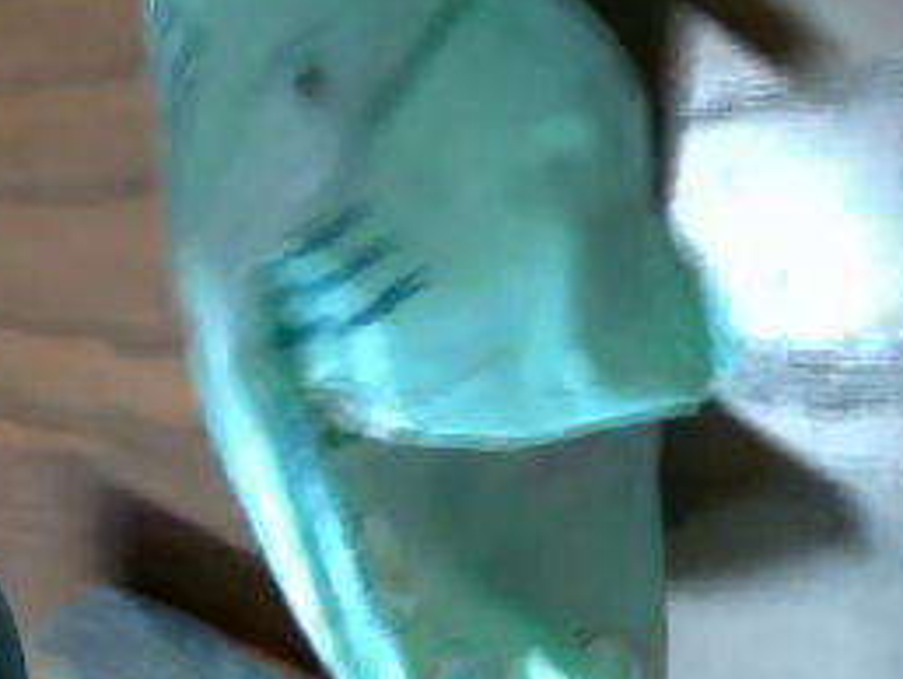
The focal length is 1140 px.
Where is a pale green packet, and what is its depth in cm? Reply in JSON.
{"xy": [435, 285], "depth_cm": 8.8}
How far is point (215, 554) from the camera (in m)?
0.185
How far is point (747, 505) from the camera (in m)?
0.139
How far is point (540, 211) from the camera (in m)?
0.090
